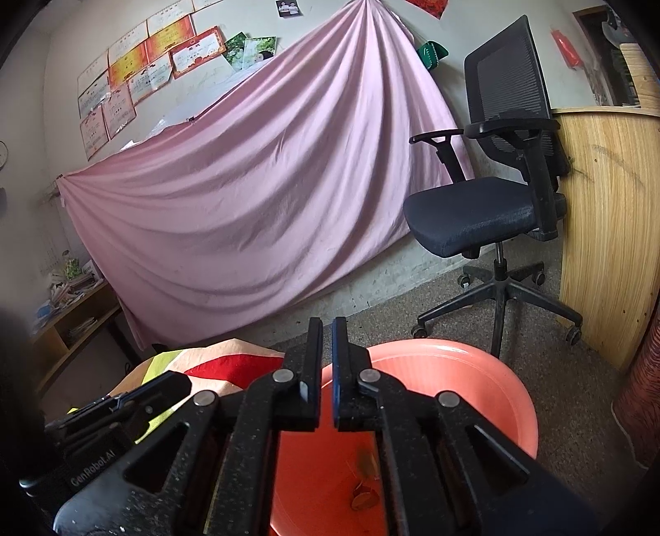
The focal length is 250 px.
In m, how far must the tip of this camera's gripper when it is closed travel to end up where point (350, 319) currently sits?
1.153

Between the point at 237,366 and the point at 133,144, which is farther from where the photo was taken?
the point at 133,144

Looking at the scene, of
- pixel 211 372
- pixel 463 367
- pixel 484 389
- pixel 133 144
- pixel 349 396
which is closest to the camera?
pixel 349 396

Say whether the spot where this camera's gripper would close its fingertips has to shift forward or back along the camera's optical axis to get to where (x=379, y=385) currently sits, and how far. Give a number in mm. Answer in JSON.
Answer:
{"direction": "back", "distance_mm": 55}

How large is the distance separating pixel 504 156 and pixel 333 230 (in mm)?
751

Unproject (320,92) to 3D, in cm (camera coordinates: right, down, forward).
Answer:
(-1.9, -71.7, 89.8)

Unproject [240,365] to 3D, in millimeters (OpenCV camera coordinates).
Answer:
(-122, 147, 328)

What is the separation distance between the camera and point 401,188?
1019mm

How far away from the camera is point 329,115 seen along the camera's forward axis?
0.922 m

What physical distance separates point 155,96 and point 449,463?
1.442 m

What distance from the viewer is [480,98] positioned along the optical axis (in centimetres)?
64.5

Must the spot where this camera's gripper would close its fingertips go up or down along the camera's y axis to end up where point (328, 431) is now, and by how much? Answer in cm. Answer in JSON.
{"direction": "down", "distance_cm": 17.9}

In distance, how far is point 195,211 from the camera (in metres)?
0.970

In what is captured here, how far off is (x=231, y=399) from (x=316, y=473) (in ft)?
0.959

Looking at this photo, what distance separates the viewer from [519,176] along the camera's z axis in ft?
3.493

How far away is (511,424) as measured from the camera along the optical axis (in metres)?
0.155

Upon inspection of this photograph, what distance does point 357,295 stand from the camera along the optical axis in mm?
1243

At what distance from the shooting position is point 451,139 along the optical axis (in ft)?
2.964

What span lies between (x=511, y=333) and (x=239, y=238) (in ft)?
3.789

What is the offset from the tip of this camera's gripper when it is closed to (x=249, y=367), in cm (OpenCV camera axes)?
(-10.8, 11.4, 19.8)

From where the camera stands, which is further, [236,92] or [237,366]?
[236,92]

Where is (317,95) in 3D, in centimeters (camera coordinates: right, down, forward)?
(-3.5, -70.0, 89.8)

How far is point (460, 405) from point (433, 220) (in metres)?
0.613

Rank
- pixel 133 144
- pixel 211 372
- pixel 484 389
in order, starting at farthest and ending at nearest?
pixel 133 144, pixel 211 372, pixel 484 389

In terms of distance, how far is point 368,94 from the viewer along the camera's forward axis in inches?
35.54

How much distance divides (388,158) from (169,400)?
1.086 metres

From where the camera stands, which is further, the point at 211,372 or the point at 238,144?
the point at 238,144
